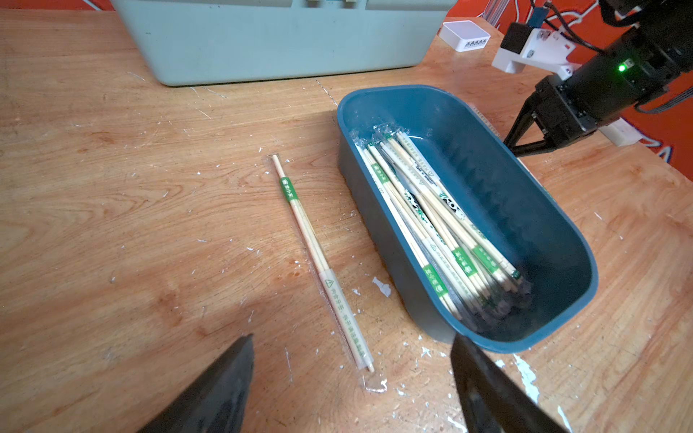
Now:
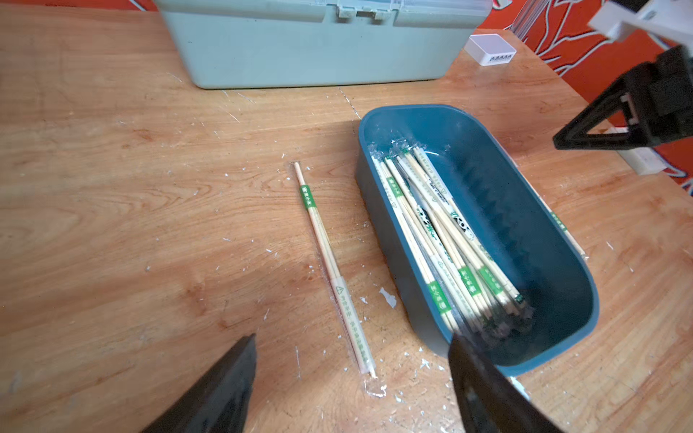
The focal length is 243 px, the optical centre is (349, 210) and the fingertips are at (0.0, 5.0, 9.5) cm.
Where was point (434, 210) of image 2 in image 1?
[423, 193]
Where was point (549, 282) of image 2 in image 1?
[544, 256]
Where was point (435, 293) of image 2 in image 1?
[431, 277]
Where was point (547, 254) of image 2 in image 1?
[540, 228]
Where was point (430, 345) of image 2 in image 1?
[429, 331]
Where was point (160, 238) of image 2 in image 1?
[126, 245]
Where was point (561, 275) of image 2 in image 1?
[556, 247]
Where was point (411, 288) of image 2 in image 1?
[405, 274]
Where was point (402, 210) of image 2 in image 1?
[390, 196]
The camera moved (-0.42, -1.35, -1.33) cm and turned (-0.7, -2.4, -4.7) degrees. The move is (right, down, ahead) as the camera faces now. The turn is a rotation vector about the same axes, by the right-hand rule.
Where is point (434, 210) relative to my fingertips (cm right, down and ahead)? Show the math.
Same point in image 1: (423, 193)
Lens distortion: small, but non-square pixels can throw off triangulation
Depth ≈ 27.3 cm
Right of the camera = (x − centre x) × depth ÷ focal length = (434 − 349) × 27.3 ÷ 243 = 9.5 cm
Down from the camera = (y − centre y) × depth ÷ focal length = (210 − 210) × 27.3 ÷ 243 = 0.0 cm
From the fingertips = (right, down, depth) − fingertips = (9.5, 0.0, 27.3) − (0.0, 5.0, 9.5) = (9.5, -5.0, 17.8) cm
If I closed now, would that point be between the fingertips? no
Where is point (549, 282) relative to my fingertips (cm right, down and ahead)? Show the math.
Same point in image 1: (544, 256)
Lens distortion: small, but non-square pixels can throw off triangulation
Depth ≈ 24.0 cm
Right of the camera ≈ 19.8 cm
Down from the camera ≈ 6.8 cm
From the fingertips = (right, down, depth) − fingertips = (19.8, 6.8, 24.0) − (0.0, 5.0, 9.5) = (19.8, 1.8, 14.5) cm
If I closed now, would that point be between the fingertips? no
